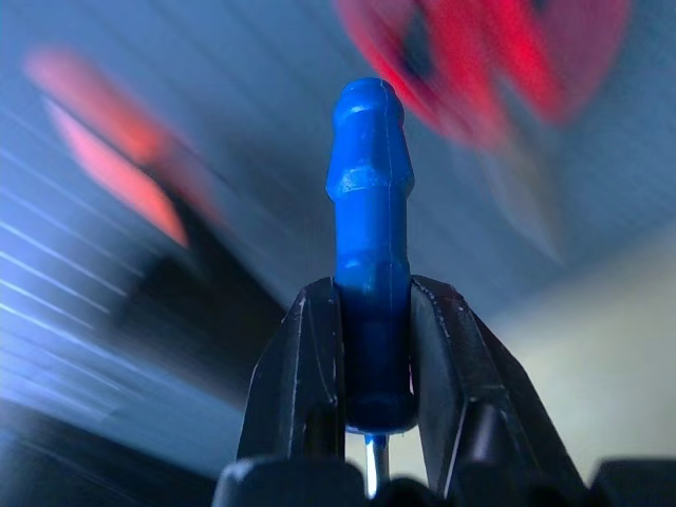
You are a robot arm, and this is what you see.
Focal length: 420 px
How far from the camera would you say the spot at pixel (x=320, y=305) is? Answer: Approximately 8.2 centimetres
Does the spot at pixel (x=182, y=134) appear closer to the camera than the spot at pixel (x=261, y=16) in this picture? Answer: No
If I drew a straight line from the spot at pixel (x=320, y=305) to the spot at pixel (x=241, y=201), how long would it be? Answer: Approximately 18.0 centimetres
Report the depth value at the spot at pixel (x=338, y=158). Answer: Approximately 10.5 centimetres
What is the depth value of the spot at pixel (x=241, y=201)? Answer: Approximately 24.8 centimetres
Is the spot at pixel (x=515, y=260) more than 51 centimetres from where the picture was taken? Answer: No
